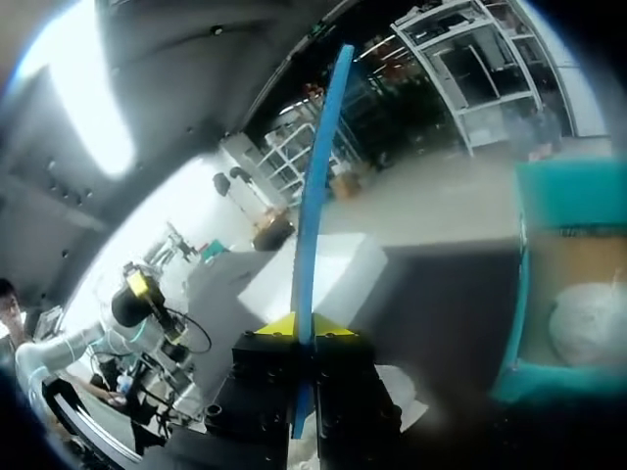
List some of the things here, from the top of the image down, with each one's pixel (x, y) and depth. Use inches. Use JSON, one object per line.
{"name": "cardboard box", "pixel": [345, 185], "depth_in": 124.1}
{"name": "white box", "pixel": [348, 266], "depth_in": 15.9}

